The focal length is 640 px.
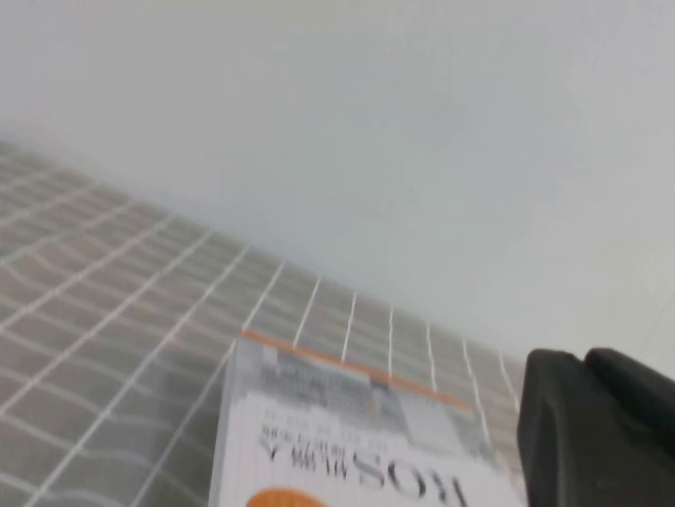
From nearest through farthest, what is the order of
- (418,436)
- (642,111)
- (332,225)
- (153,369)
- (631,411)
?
(631,411)
(418,436)
(153,369)
(642,111)
(332,225)

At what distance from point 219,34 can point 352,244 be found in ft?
0.94

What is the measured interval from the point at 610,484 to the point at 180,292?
1.911ft

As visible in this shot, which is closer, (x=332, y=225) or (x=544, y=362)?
(x=544, y=362)

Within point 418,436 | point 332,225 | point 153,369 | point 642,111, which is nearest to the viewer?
point 418,436

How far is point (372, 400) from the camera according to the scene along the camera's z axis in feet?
1.44

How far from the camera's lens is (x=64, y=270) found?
582mm

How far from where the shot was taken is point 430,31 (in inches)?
26.76

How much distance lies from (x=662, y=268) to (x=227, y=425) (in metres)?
0.59

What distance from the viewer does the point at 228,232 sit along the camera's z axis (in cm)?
80.1

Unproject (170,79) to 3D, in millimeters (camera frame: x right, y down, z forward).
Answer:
(-186, -212, 744)

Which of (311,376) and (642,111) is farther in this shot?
(642,111)

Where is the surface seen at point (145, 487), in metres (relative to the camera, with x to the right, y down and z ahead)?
(-0.106, 0.128, 0.367)

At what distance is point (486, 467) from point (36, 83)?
671 millimetres

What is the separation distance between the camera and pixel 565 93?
2.244ft

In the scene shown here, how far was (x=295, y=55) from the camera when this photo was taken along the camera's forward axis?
71.1 cm

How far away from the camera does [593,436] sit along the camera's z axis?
80 millimetres

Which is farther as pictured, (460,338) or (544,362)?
(460,338)

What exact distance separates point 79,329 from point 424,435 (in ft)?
0.91

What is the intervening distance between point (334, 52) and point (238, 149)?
0.16m

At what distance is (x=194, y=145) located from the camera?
768 mm

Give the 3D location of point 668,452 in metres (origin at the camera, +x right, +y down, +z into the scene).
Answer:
(0.041, 0.023, 0.078)

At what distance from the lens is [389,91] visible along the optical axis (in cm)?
70.9
